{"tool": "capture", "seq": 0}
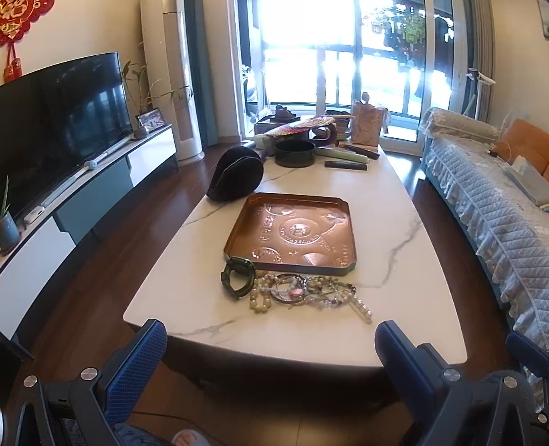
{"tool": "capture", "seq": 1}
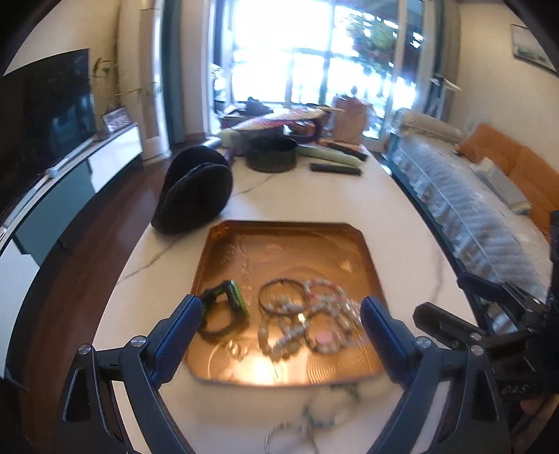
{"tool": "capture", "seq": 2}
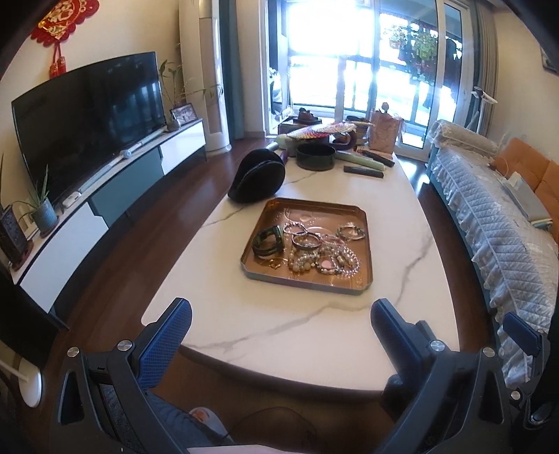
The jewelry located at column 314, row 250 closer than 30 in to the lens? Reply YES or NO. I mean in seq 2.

YES

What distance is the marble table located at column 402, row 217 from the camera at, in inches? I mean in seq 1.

Estimated at 17.3 in.

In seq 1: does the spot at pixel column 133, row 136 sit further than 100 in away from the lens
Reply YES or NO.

NO

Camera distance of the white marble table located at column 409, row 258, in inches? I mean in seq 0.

About 18.1 in.

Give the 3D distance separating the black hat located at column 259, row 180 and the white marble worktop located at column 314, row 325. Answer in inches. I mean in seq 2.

Looks like 14.2 in.

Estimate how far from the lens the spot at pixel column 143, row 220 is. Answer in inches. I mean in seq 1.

Somewhere near 39.6 in.

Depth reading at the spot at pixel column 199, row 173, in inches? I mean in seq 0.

Roughly 74.5 in.

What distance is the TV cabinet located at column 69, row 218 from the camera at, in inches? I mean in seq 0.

Approximately 35.2 in.

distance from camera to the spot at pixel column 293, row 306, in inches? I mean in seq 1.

I'd say 10.1 in.

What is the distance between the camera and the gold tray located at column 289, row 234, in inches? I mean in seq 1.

Looks like 14.4 in.

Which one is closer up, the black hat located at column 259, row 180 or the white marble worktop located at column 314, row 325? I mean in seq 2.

The white marble worktop is the nearer one.

